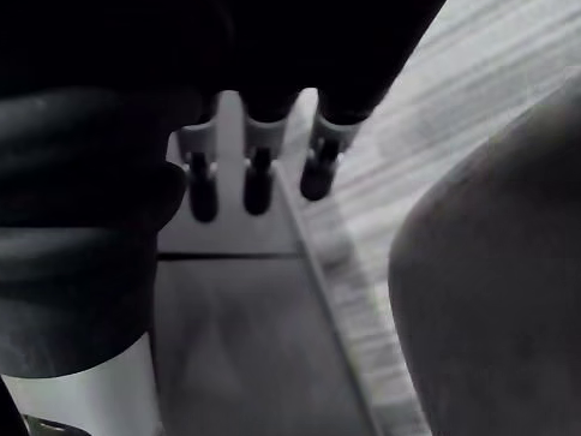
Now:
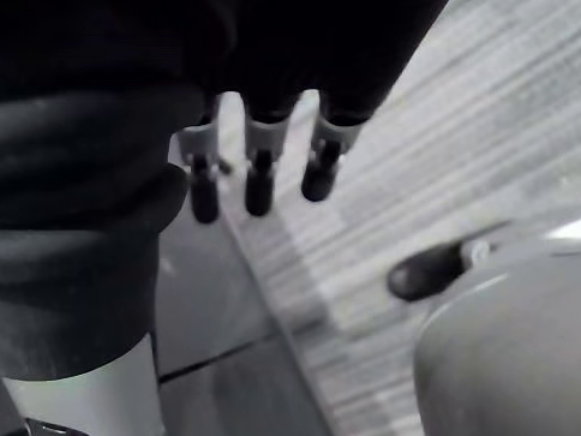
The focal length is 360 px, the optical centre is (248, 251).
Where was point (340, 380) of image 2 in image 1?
[356, 318]
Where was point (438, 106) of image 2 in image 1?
[505, 33]
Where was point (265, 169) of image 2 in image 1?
on the gripper
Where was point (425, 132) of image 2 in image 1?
[486, 63]
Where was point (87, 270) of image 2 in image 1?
on the gripper
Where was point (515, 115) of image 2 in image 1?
out of view
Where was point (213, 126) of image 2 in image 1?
on the gripper
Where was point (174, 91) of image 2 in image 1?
on the gripper
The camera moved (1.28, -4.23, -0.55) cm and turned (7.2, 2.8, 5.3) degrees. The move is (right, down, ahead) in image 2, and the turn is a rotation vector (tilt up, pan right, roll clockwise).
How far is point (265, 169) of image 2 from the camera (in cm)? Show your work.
Same point in image 1: it moves with the camera, so can't triangulate
Estimated depth ~ 17.1 cm
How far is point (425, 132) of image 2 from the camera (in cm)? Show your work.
Same point in image 1: (486, 63)
Lens distortion: small
With the camera's turn undone = (486, 63) rotated by (-7.2, -2.8, -5.3) degrees = (434, 103)
Parallax in y = 103 - 132 = -29 px
Pixels from centre = 103 - 251 = -148 px
Depth = (focal length * move down - pixels from centre * move ahead) / parallax = (360 * (-4.23) - (-148) * (-0.55)) / (-29) = (-1522.8 - 81.4) / (-29) = -1604.2 / (-29) = 55.3 cm
